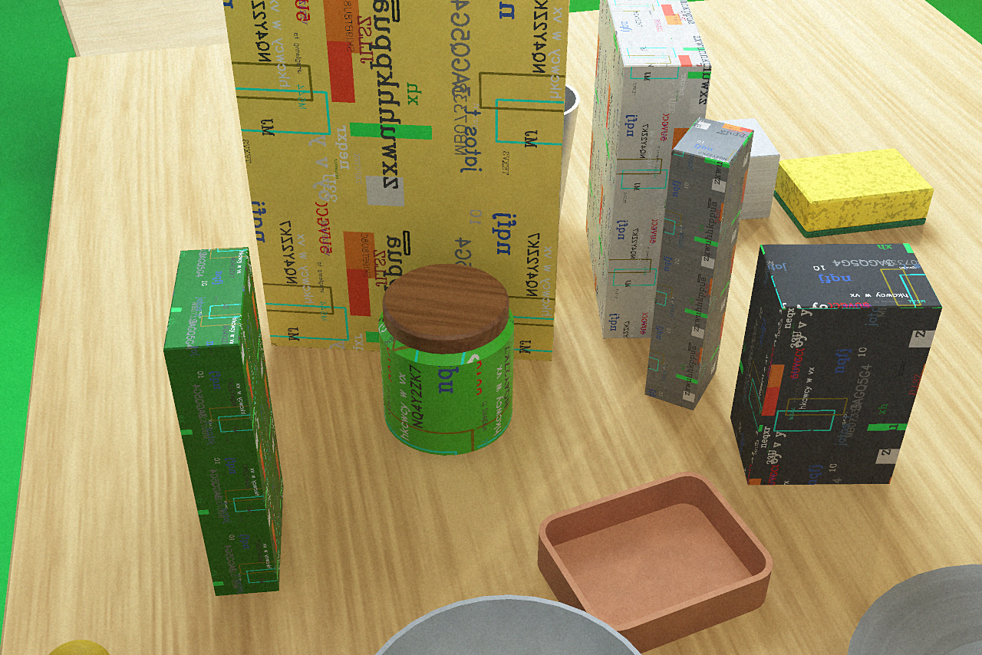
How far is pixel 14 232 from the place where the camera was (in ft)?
8.197

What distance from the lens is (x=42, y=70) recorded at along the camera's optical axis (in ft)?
10.158

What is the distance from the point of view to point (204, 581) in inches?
28.41

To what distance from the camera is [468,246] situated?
2.721 feet

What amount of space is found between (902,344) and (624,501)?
0.194 meters

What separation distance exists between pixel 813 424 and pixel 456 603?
26.0 centimetres

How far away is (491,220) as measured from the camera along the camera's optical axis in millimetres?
815

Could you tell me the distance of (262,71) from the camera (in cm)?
75.9

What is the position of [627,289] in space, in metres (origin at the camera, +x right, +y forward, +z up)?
(0.101, 0.880, 0.028)

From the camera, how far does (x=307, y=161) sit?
2.617ft

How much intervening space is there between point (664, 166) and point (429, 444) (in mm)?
249

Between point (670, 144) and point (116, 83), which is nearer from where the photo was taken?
point (670, 144)

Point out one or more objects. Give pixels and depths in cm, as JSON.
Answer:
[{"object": "tray", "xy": [656, 560], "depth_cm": 73.2}]

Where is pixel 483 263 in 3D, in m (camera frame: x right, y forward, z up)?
(-0.005, 0.837, 0.045)

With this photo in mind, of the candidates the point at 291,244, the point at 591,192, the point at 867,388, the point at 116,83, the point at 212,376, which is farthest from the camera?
the point at 116,83

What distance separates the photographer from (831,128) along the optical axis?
117.3 cm

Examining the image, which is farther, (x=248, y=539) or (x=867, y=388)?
(x=867, y=388)

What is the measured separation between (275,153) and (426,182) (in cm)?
10.3
